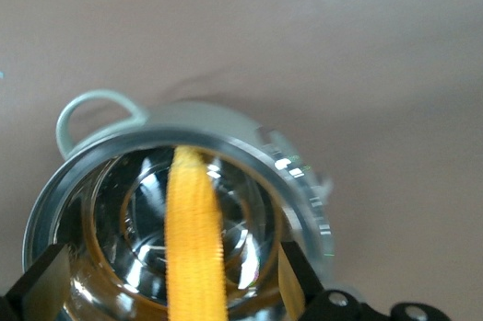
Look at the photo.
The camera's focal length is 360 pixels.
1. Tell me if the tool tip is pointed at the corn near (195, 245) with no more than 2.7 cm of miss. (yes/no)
no
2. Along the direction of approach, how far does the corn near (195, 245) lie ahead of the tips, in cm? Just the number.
12.5
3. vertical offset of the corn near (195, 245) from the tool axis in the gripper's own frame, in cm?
6.2 down
